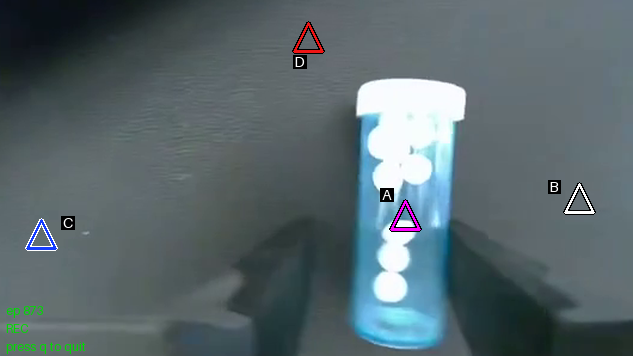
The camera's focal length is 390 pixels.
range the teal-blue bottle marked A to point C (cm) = 8.5
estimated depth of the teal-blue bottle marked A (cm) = 8.7
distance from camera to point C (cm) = 9.3
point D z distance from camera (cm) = 9.8
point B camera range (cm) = 10.6
